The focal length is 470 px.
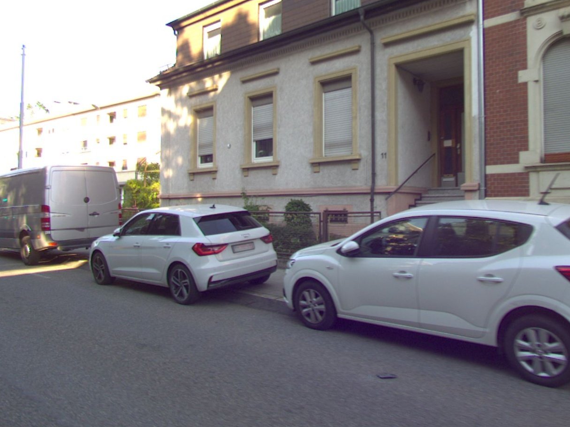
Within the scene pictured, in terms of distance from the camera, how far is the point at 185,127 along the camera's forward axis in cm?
1634

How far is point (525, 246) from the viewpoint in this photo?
414 cm

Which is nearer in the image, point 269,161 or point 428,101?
point 428,101

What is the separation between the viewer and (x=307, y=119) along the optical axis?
12481 mm

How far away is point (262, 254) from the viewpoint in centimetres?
754

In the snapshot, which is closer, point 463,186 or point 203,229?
point 203,229

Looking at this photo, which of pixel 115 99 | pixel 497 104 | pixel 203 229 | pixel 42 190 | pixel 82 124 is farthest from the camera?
pixel 82 124

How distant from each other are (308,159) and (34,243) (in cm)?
694

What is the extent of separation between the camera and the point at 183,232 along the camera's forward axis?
7217 mm

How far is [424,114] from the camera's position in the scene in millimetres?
11792

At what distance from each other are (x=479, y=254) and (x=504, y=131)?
563cm

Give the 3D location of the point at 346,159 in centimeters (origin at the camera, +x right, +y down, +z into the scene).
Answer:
(155, -131, 1163)

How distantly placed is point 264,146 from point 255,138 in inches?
19.6

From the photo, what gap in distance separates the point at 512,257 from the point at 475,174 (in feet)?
25.9

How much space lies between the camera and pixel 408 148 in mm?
11117

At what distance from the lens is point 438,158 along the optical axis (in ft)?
39.3

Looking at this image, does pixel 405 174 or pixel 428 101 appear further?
pixel 428 101

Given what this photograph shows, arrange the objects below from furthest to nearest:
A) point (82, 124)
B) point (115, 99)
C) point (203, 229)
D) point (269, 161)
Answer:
point (82, 124), point (115, 99), point (269, 161), point (203, 229)

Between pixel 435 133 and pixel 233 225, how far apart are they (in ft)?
22.9

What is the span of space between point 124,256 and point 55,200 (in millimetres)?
3899

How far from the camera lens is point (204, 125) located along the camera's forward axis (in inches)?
627

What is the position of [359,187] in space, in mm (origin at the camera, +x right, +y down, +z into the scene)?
(1806, -620, 11295)

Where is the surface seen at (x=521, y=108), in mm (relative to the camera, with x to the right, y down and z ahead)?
(4537, -1963, 8769)
